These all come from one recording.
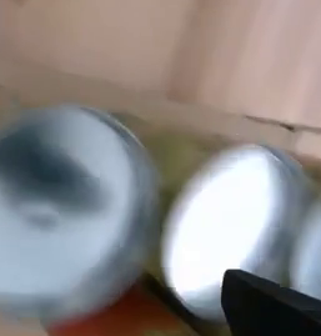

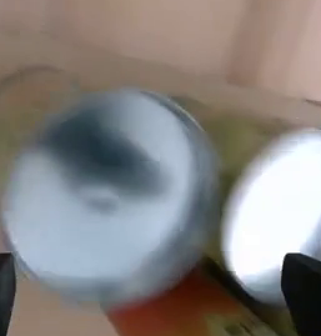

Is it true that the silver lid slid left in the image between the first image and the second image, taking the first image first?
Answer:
no
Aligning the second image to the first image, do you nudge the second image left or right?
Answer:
left
